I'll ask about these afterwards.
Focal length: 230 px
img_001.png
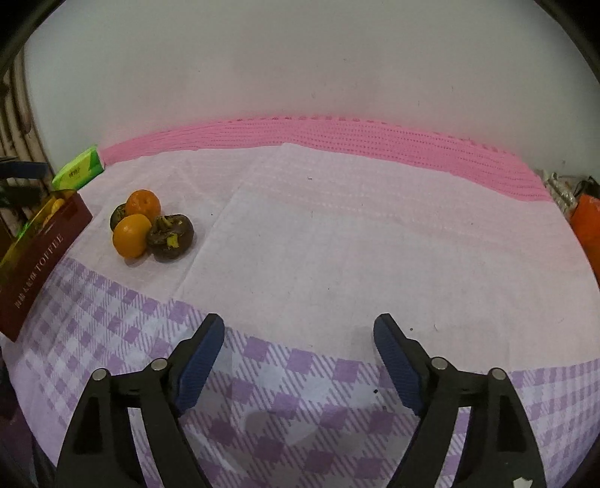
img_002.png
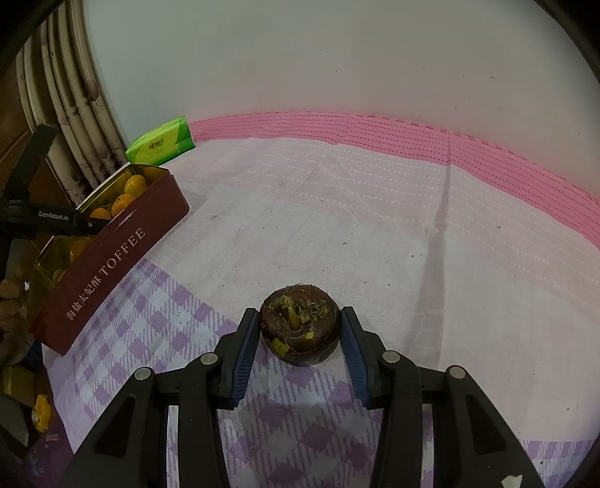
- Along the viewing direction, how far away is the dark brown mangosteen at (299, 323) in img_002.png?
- Roughly 10.3cm.
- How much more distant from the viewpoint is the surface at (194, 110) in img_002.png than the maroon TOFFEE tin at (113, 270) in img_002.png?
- Roughly 35.9cm.
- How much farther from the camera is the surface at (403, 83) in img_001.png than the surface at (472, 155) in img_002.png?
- 5.8cm.
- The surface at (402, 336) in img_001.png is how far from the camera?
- Roughly 8.8cm.
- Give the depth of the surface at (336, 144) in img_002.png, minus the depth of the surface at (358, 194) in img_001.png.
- 6.4cm.
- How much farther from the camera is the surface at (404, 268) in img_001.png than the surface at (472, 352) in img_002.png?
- 6.0cm.
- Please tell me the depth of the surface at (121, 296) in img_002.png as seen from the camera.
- Roughly 15.9cm.
